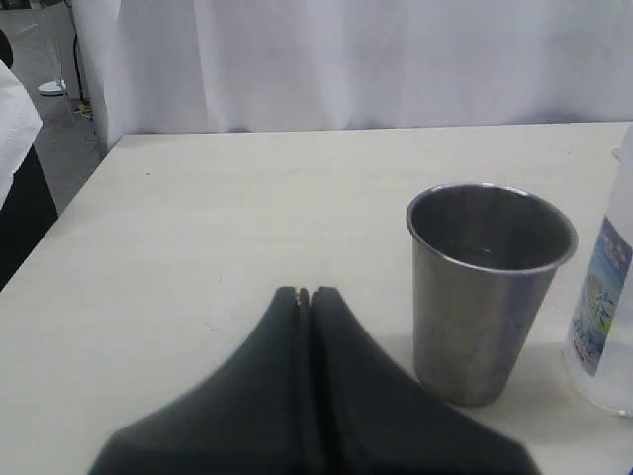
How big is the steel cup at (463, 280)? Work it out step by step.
Physical span ≈ 13.4 cm
Endpoints: (416, 373), (512, 188)
Span in the image = sqrt((512 - 416)^2 + (373 - 188)^2) = 208 px
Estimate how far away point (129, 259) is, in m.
0.45
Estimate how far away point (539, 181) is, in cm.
54.0
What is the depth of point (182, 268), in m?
0.43
